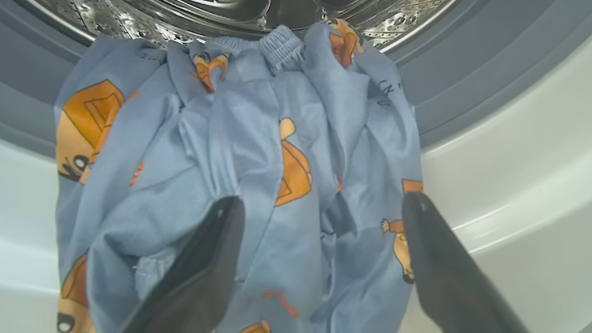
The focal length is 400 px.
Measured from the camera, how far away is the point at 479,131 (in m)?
0.174

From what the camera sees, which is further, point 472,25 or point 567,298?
point 567,298

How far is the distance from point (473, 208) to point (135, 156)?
163mm

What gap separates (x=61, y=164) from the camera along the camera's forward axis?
172mm

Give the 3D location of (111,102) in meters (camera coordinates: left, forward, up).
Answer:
(0.075, 0.169, 0.026)

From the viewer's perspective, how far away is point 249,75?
6.67 inches

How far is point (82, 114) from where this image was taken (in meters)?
0.166

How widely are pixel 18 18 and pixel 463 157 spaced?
221 mm

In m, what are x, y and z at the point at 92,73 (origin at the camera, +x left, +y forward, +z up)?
(0.087, 0.177, 0.040)

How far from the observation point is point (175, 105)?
0.166 meters

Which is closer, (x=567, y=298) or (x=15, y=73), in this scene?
(x=15, y=73)

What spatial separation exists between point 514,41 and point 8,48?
212 mm

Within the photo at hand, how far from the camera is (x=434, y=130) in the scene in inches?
6.65

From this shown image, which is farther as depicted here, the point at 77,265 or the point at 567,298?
the point at 567,298

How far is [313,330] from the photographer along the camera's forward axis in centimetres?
17.2

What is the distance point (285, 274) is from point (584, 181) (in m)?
0.154

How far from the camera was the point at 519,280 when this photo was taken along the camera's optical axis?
0.242 meters

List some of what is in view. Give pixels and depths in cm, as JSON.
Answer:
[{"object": "grey gasket", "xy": [530, 14], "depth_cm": 14.3}]
